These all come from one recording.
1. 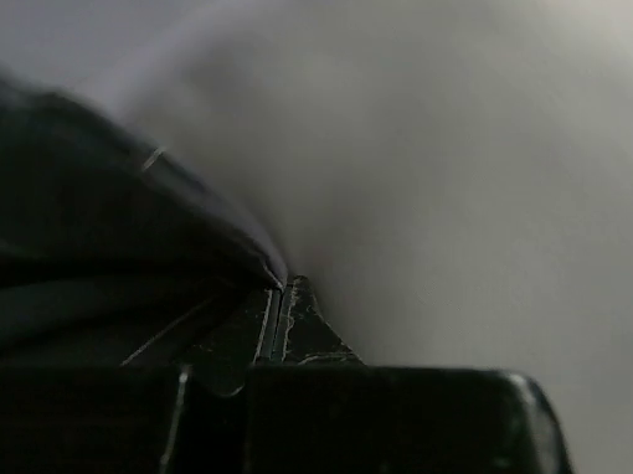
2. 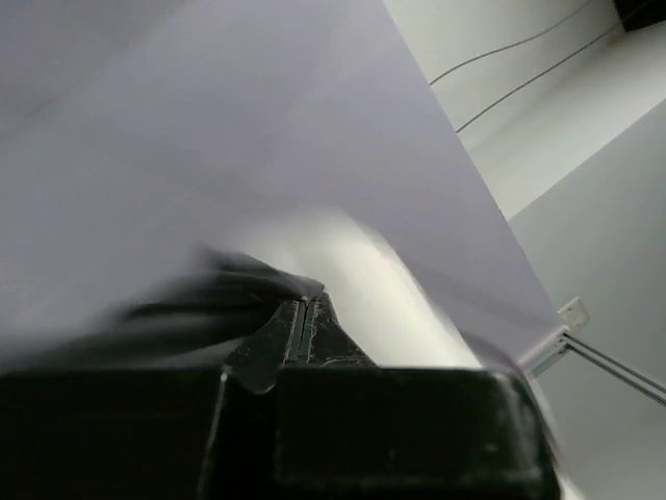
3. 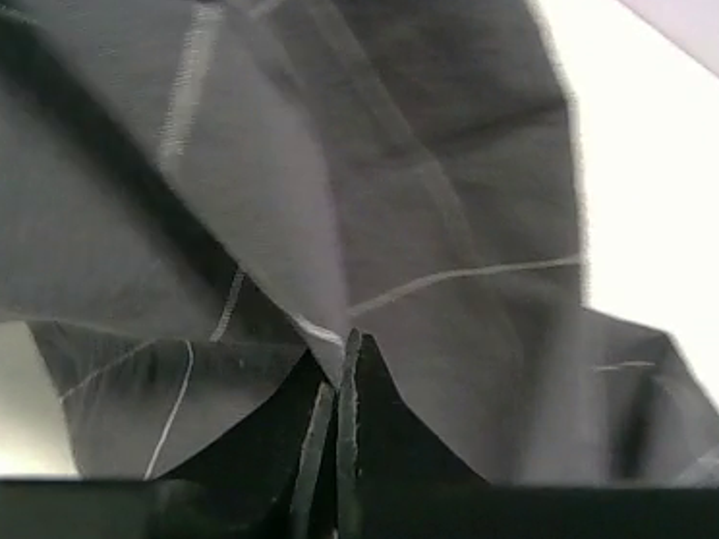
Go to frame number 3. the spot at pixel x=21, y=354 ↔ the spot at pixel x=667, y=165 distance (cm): 34
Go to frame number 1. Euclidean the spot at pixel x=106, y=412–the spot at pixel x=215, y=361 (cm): 5
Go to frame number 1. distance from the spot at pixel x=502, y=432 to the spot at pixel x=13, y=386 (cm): 3
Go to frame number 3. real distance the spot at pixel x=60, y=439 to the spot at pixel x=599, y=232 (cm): 28
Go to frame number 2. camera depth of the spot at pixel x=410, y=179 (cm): 82
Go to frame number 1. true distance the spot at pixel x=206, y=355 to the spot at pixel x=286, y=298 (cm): 4
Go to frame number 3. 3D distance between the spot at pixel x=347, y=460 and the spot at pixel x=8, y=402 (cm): 31
